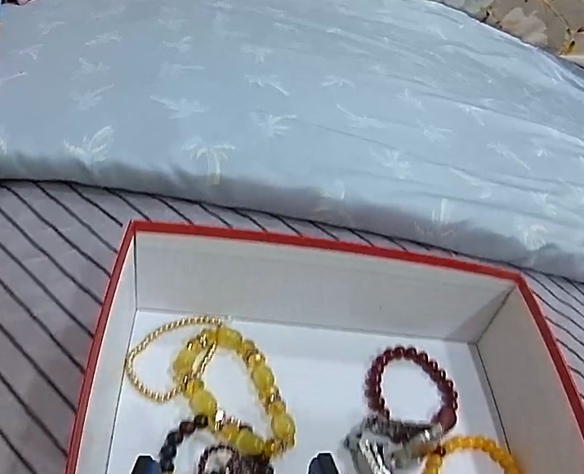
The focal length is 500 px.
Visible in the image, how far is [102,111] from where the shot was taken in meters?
0.384

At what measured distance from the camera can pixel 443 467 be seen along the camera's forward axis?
236 millimetres

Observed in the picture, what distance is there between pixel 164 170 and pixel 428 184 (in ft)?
0.679

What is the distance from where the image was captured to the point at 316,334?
0.960ft

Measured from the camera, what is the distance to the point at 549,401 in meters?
0.234

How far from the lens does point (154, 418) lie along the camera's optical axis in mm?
226

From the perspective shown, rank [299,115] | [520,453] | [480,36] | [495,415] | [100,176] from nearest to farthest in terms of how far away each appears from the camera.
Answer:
[520,453]
[495,415]
[100,176]
[299,115]
[480,36]

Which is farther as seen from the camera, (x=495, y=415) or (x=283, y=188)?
(x=283, y=188)

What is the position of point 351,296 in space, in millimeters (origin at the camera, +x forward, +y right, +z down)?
(283, 34, 33)

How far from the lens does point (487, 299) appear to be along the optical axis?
291mm

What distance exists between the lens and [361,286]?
0.280 meters

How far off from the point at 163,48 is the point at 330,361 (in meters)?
0.405

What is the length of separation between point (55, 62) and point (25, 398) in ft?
1.223

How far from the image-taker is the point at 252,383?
0.840ft

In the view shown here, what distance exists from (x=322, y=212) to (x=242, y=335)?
0.413 feet

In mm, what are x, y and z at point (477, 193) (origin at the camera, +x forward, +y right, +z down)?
(414, 159, -42)

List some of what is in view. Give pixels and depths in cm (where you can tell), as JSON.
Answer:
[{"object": "thin gold chain", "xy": [140, 347]}, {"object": "red box", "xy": [102, 370], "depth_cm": 18.7}, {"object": "dark red bracelet", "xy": [412, 366]}, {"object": "yellow bead bracelet", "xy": [269, 395]}, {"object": "silver watch", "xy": [384, 448], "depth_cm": 23.0}, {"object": "light blue quilt", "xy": [314, 93], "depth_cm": 49.6}]
